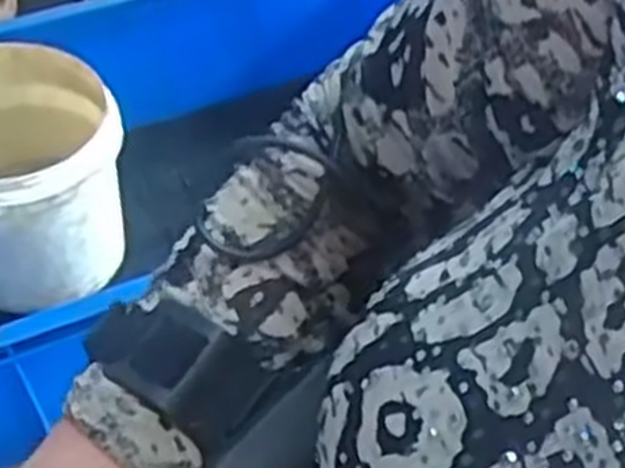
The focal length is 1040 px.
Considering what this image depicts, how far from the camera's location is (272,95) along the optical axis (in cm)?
104.2

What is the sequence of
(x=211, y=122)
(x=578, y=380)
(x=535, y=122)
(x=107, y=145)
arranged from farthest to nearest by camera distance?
(x=211, y=122) → (x=107, y=145) → (x=535, y=122) → (x=578, y=380)

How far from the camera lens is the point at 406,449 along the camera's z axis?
24.0 centimetres

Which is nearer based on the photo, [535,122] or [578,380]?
[578,380]

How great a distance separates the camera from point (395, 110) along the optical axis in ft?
1.144

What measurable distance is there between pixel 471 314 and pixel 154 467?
0.461ft

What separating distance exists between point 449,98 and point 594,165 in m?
0.094

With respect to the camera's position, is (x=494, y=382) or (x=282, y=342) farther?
(x=282, y=342)

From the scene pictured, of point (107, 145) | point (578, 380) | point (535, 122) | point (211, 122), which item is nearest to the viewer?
point (578, 380)

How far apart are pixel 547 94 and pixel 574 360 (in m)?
0.101

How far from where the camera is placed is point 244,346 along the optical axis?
35.8 centimetres

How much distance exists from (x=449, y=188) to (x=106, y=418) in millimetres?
138

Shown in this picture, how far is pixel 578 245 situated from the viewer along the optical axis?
0.228 meters

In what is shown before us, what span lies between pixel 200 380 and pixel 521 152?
0.130 metres

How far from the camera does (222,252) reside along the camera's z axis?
36.5cm

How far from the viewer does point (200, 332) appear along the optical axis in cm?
35.4

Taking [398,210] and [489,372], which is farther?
[398,210]

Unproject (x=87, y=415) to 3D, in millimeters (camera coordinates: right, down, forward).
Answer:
(-74, 60, 341)

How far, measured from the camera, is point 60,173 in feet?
2.492

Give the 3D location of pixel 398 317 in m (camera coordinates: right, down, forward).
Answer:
(0.022, 0.022, 0.267)

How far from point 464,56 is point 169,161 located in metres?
0.684

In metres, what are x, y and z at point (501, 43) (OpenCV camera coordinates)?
(0.054, -0.054, 0.298)

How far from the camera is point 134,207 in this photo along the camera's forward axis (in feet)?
3.105
